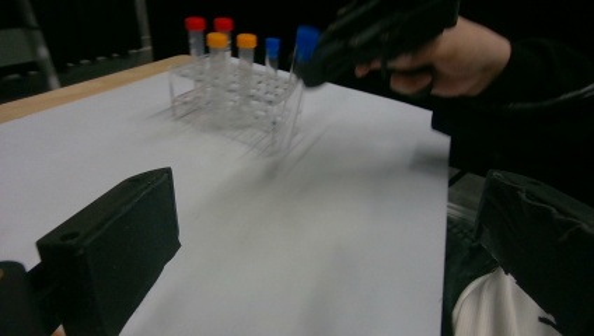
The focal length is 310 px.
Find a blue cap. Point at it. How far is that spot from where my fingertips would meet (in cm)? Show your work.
Where the fingertips would meet: pixel (322, 188), depth ≈ 11.4 cm
Blue cap: pixel (308, 32), depth ≈ 22.3 cm
Forward = object depth − fingertip depth = 22.3 − 11.4 = 10.9 cm
Right of the fingertips ≈ -0.1 cm
Down from the fingertips ≈ -10.7 cm
Straight-line distance = √(forward² + right² + down²) = √(10.9² + (-0.1)² + (-10.7)²) = 15.3 cm
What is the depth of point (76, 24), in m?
1.979
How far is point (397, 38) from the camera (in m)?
0.221
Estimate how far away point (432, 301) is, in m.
0.233
